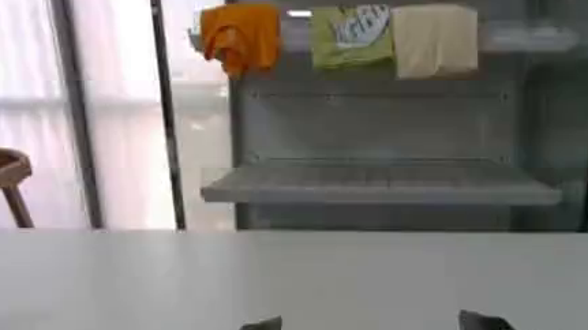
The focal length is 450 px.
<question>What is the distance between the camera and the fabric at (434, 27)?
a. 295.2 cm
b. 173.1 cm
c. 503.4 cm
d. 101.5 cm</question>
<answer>d.</answer>
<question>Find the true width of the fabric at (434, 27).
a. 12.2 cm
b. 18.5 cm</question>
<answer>b.</answer>
